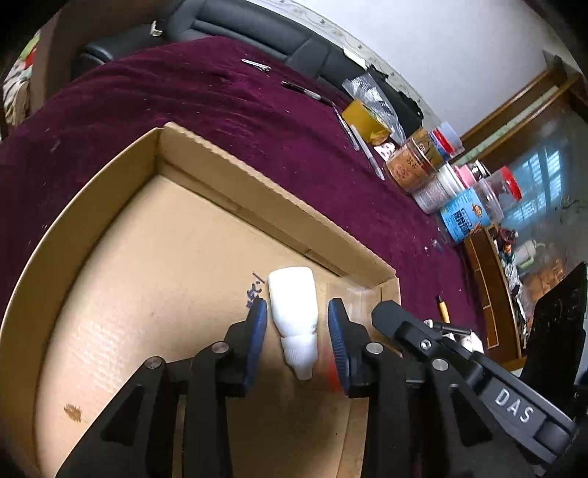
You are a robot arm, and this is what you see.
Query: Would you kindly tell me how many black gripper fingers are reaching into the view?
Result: Two fingers
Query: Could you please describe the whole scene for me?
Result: A black gripper is reaching over an open, shallow cardboard box with a small white bottle between its fingers. The box sits on a table covered with a dark purple cloth. Several jars, some pens and other clutter are in the background, along with a black padded seat.
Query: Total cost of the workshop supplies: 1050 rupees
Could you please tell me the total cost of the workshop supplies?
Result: 1050 rupees
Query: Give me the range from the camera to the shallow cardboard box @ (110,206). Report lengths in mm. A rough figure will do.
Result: 85 millimeters
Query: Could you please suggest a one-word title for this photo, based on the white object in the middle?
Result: Bottle
